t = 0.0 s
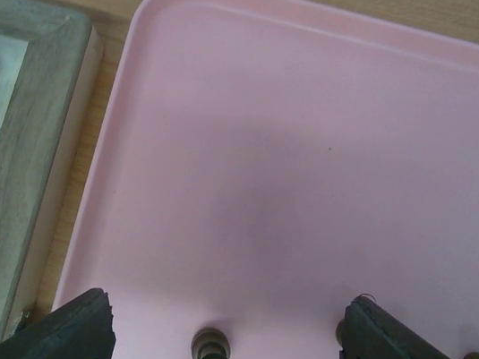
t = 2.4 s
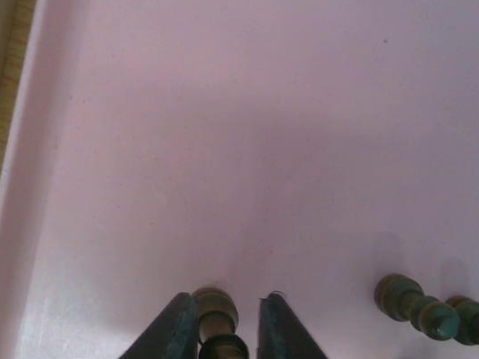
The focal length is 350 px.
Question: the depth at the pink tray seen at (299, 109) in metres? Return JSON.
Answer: {"estimate_m": 0.120}

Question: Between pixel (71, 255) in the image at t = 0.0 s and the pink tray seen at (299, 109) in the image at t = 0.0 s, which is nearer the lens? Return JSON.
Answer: {"estimate": "pixel (71, 255) in the image at t = 0.0 s"}

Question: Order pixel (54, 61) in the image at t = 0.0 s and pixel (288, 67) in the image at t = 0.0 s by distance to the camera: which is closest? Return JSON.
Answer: {"estimate": "pixel (54, 61) in the image at t = 0.0 s"}

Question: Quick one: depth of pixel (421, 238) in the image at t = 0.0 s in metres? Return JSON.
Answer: {"estimate_m": 0.177}

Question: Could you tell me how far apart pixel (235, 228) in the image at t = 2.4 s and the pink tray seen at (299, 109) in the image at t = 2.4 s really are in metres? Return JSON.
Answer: {"estimate_m": 0.046}

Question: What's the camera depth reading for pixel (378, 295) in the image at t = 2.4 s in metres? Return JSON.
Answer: {"estimate_m": 0.124}

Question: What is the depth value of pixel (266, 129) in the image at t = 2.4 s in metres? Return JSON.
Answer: {"estimate_m": 0.119}

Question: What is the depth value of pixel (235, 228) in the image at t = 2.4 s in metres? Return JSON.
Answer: {"estimate_m": 0.118}

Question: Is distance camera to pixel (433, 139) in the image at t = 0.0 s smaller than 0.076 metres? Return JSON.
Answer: {"estimate": false}

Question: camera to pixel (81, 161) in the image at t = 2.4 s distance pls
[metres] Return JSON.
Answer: {"estimate_m": 0.110}

